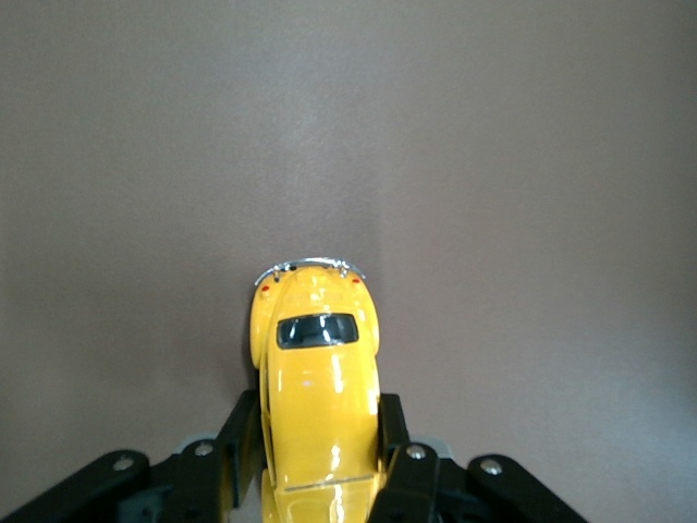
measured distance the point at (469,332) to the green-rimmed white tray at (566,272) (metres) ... Not in frame.
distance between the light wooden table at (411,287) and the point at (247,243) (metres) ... Not in the image.
